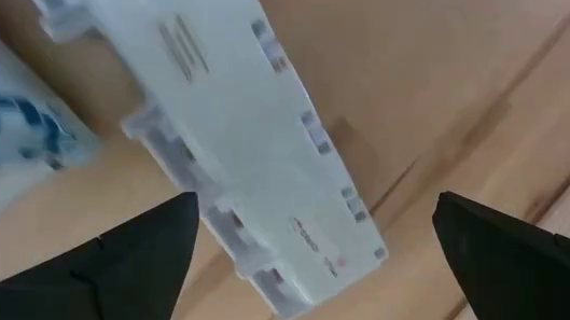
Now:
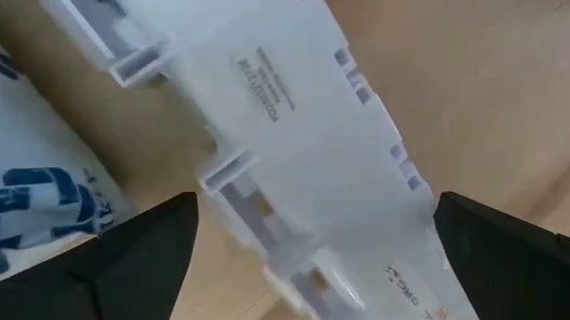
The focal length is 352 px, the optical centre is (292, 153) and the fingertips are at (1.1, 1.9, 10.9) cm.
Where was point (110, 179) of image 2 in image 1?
[73, 115]
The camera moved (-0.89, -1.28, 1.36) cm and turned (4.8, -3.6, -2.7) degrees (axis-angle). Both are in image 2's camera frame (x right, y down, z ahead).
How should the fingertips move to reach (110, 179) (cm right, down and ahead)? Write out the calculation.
In image 1: (73, 115)
Lens distortion: small
With the camera's turn undone = (73, 115) rotated by (-4.8, 3.6, 2.7) degrees = (105, 136)
Disparity in y = 136 - 179 = -43 px
Pixels from centre = 136 - 153 = -17 px
Depth = (focal length * move down - pixels from centre * move ahead) / disparity = (352 * (-1.28) - (-17) * 1.36) / (-43) = (-450.56 - (-23.12)) / (-43) = -427.44 / (-43) = 9.9 cm
Right of the camera = (x - centre x) * depth / focal length = (110 - 292) * 9.9 / 352 = -5.1 cm
Down from the camera = (y - centre y) * depth / focal length = (179 - 153) * 9.9 / 352 = 0.7 cm
From the fingertips = (right, down, depth) - fingertips = (-5.1, 0.7, 9.9) - (1.1, 1.9, 10.9) = (-6.2, -1.2, -1.0) cm
Between the fingers? no
